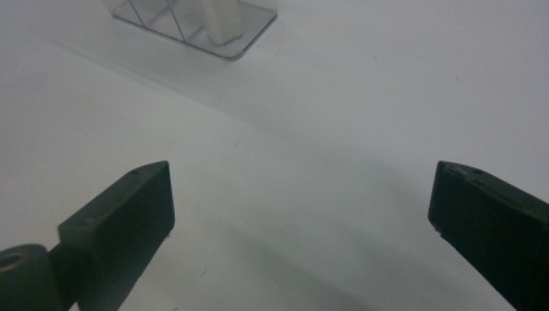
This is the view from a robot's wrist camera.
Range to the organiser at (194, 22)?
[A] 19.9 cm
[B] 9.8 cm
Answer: [A]
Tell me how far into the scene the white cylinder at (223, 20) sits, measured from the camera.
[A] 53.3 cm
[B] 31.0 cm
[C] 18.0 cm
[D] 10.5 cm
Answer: [C]
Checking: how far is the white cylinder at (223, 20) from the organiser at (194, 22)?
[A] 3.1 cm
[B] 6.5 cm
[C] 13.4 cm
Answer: [A]
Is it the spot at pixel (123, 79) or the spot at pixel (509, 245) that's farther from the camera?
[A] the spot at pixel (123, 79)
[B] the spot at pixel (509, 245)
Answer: [A]
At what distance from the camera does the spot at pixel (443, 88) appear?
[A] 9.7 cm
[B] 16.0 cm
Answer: [B]
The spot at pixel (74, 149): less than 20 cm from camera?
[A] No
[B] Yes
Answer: [B]
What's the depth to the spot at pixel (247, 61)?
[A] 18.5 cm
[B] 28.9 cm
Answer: [A]
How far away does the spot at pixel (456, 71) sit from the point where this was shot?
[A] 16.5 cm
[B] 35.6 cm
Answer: [A]
